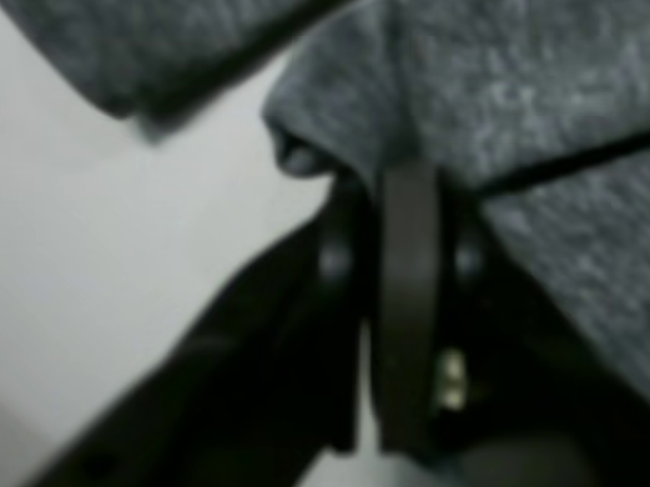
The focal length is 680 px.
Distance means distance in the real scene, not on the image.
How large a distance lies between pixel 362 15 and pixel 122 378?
10.5cm

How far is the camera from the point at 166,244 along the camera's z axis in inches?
6.00

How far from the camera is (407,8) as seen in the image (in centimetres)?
11.5

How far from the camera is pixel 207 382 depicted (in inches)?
2.87

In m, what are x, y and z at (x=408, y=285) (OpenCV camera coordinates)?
(0.012, 0.006, 0.096)

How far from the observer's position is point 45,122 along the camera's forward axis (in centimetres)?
15.5

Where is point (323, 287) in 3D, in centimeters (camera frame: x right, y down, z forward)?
(0.0, 0.6, 9.3)

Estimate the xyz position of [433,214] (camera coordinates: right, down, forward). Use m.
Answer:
(0.017, -0.004, 0.102)

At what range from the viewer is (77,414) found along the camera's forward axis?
0.18 m

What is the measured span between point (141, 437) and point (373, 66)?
7.5cm

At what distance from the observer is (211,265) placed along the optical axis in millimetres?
150

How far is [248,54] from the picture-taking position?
132 millimetres

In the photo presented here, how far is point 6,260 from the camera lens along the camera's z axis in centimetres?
17.3

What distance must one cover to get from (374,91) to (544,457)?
0.07m

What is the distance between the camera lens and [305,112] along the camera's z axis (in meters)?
0.12
